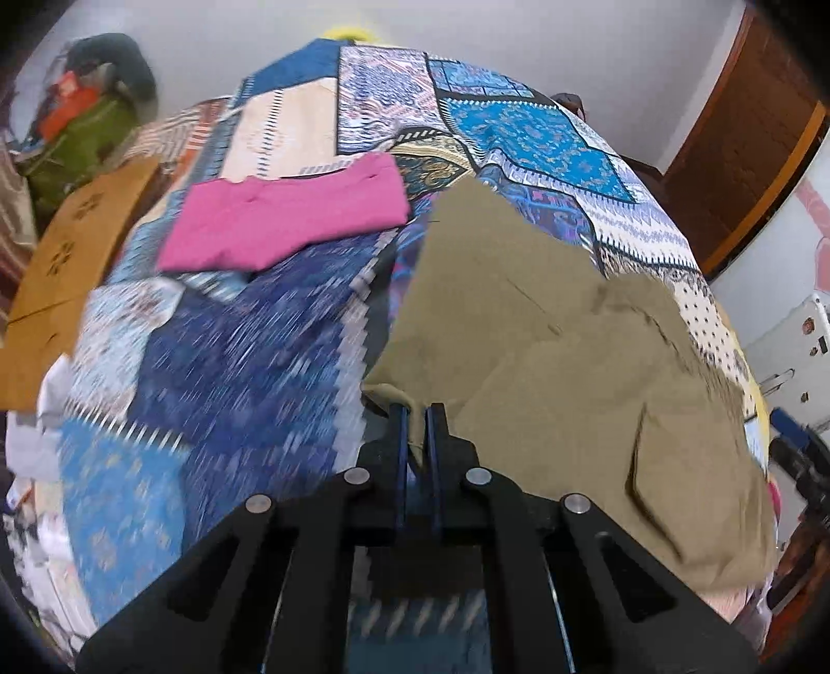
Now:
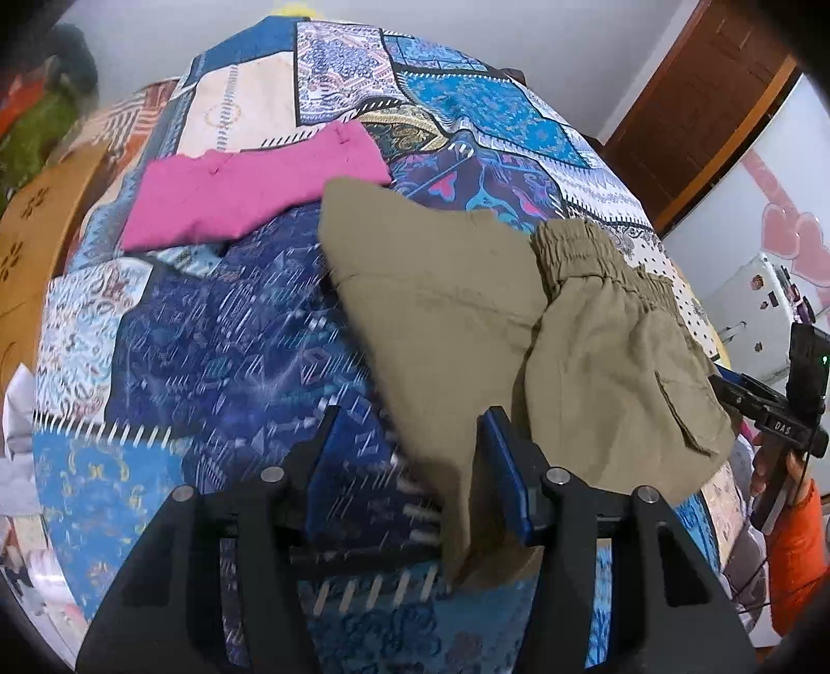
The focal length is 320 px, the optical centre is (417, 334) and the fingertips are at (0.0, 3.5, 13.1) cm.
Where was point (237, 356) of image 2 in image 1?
[238, 385]
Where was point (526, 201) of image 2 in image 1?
[552, 243]
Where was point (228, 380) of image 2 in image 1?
[222, 407]
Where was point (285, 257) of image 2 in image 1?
[288, 299]
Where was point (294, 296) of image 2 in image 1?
[289, 337]
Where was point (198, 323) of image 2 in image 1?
[212, 349]
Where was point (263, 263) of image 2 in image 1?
[272, 300]
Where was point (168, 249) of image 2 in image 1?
[199, 273]
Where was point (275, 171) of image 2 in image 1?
[304, 204]
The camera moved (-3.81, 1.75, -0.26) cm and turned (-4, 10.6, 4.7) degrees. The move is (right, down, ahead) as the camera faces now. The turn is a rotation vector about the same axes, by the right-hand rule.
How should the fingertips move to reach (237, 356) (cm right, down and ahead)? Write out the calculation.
Match in image 1: (238, 385)
Lens distortion: too large to triangulate
Depth ≈ 14.1 cm
Right of the camera ≈ -8.9 cm
Down from the camera ≈ 1.1 cm
Offset = (right, down, depth) − fingertips = (-8.9, 1.1, 14.1) − (0.0, 3.5, 13.1) = (-8.9, -2.4, 1.0) cm
Between the fingers? no
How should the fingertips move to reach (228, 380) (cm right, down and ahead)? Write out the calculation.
Match in image 1: (222, 407)
Lens distortion: too large to triangulate
Depth ≈ 13.8 cm
Right of the camera ≈ -9.4 cm
Down from the camera ≈ 2.3 cm
Offset = (right, down, depth) − fingertips = (-9.4, 2.3, 13.8) − (0.0, 3.5, 13.1) = (-9.4, -1.2, 0.7) cm
Between the fingers? no
